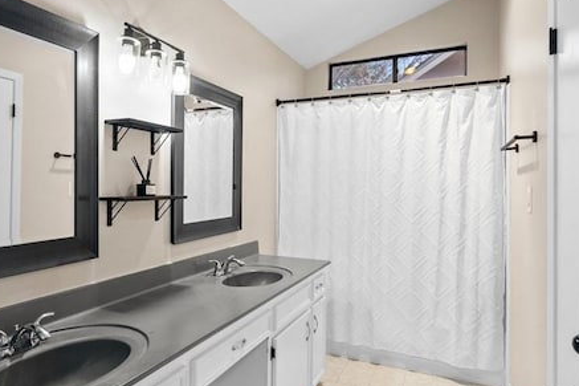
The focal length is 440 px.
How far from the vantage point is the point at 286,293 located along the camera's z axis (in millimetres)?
2203

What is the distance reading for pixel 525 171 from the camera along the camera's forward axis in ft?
7.25

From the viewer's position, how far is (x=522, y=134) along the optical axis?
2.32 m

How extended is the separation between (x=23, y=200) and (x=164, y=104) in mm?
919

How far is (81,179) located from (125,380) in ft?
2.71

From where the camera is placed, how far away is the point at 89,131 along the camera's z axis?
5.36ft

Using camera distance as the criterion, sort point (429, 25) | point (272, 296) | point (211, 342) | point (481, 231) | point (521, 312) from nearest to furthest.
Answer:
point (211, 342), point (272, 296), point (521, 312), point (481, 231), point (429, 25)

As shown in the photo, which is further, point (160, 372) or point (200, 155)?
point (200, 155)

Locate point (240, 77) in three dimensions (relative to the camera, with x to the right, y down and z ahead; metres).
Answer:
(-0.33, -0.78, 2.87)

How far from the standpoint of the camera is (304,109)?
3417mm

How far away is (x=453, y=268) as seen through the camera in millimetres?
3088

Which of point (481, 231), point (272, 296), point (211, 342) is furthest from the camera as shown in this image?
point (481, 231)

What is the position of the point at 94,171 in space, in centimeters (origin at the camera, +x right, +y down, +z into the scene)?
(-78, -8, 166)

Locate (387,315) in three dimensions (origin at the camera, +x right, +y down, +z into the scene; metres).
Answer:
(0.68, 0.86, 3.27)

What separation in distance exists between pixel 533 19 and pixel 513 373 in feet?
6.40

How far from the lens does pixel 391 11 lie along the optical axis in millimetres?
3443

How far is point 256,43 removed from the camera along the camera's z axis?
9.98 ft

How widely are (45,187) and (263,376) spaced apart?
1.26 m

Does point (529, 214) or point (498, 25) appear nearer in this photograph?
point (529, 214)

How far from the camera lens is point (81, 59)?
5.21 ft

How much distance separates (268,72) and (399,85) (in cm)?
117

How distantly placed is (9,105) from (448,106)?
105 inches

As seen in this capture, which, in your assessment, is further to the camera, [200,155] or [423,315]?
[423,315]
